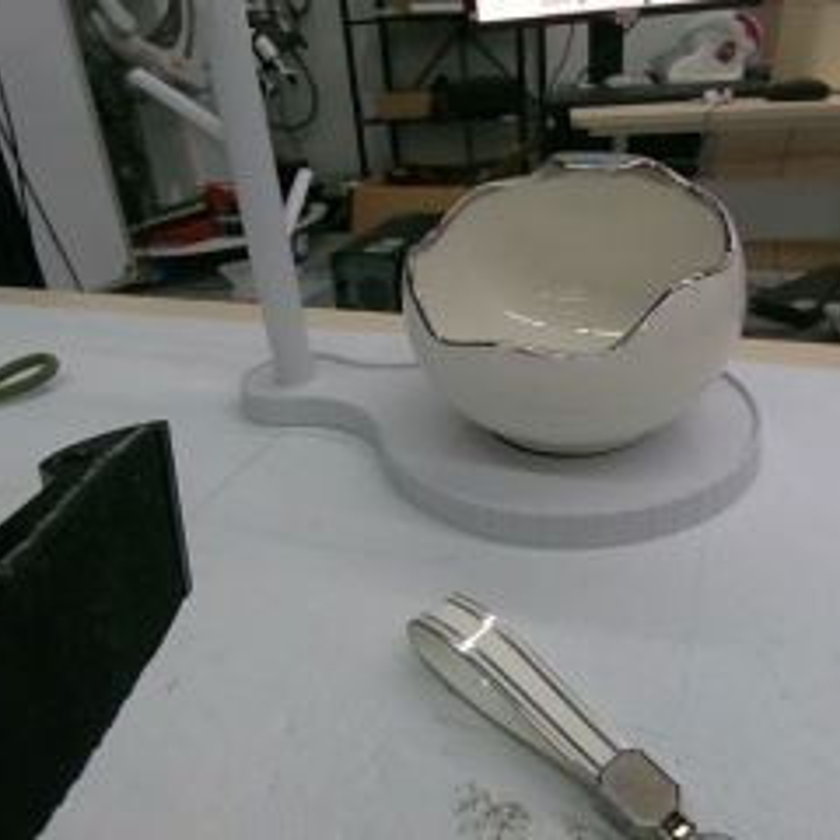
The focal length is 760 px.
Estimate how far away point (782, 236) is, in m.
2.193
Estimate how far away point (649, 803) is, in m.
0.178
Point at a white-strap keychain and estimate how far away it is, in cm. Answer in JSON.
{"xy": [481, 656], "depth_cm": 21.3}
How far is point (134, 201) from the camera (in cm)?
270.7
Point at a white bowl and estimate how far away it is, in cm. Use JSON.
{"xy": [579, 271], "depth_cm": 35.1}
